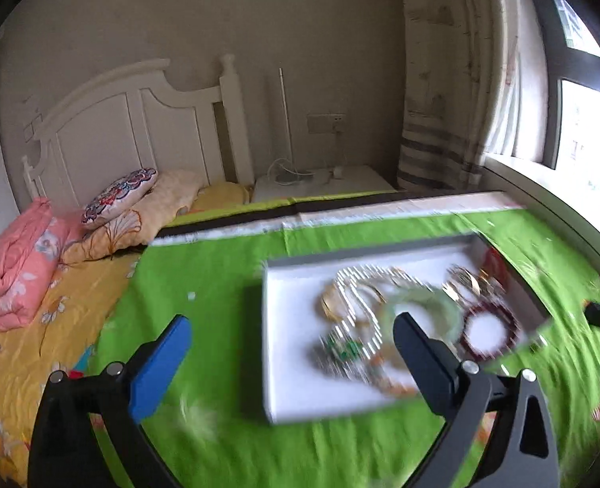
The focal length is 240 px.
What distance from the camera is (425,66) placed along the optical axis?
58.2 centimetres

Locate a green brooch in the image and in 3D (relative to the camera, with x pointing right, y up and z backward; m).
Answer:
(344, 348), at (0.036, -0.083, -0.181)

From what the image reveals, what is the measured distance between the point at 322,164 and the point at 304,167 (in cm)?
7.9

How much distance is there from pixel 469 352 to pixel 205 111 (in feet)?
3.529

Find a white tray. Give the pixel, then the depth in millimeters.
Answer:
(293, 396), 164 millimeters

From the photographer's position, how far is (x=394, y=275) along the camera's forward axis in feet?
0.851

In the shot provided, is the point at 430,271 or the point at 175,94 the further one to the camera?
the point at 175,94

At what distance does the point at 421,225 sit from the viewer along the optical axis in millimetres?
354

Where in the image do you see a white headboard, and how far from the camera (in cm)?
[134,125], 81.3 cm

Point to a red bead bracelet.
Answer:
(488,332)

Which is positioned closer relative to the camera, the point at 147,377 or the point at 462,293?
the point at 147,377

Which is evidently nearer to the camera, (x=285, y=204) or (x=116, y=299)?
(x=285, y=204)

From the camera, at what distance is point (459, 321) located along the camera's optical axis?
183 millimetres

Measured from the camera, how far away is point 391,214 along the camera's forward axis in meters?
0.386

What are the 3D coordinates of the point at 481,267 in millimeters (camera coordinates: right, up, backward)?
(239, -29, -256)

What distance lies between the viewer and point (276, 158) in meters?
1.000

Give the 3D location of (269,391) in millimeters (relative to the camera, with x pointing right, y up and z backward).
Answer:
(-22, -109, -158)

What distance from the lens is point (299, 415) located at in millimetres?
151

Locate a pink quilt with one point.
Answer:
(11, 264)

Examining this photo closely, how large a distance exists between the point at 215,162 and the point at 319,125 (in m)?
0.468

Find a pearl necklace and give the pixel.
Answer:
(356, 300)

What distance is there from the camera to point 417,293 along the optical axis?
223 millimetres

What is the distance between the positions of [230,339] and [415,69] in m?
0.934
